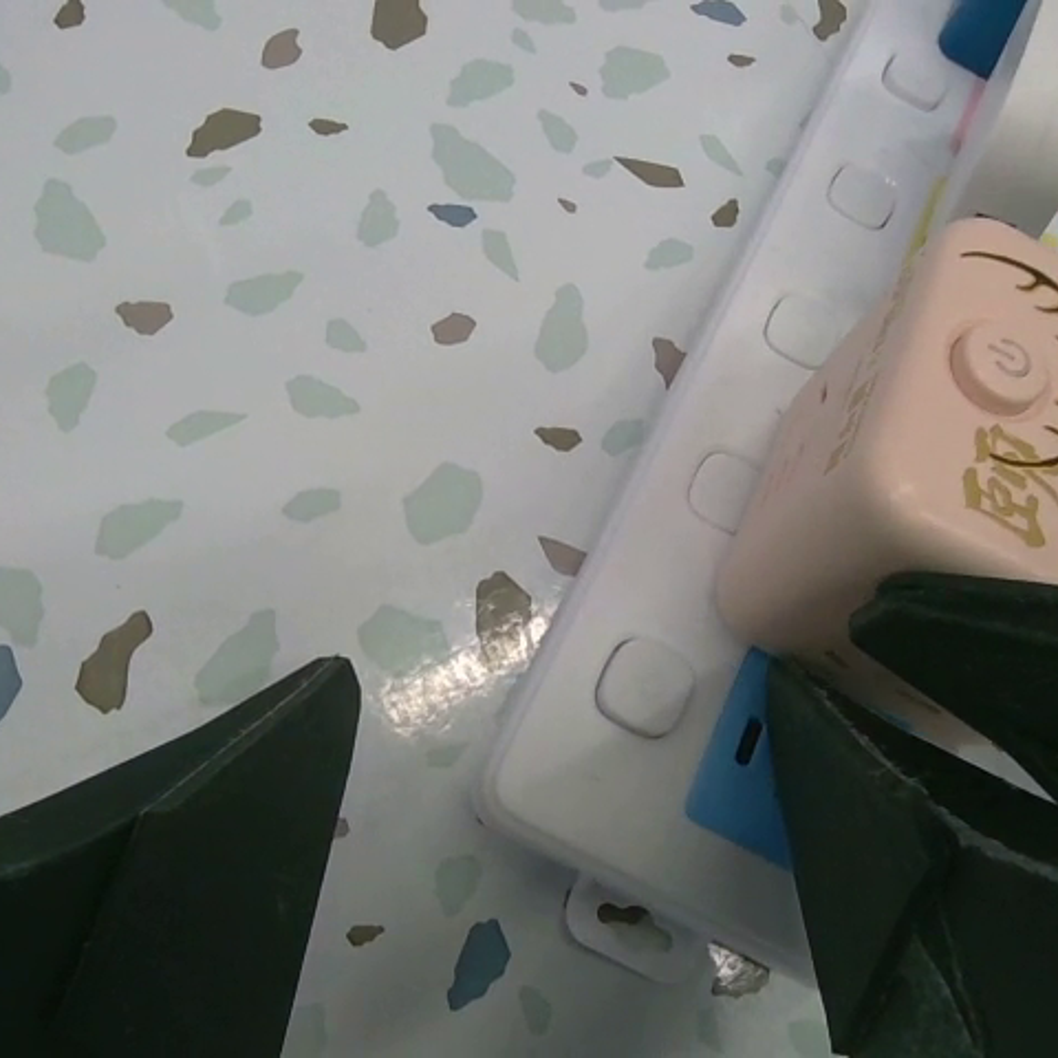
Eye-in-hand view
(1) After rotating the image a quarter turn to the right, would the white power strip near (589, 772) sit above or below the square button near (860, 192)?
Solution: above
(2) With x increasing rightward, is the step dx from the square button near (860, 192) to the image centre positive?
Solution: no
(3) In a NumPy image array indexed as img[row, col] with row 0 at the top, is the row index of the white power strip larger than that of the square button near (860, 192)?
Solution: yes
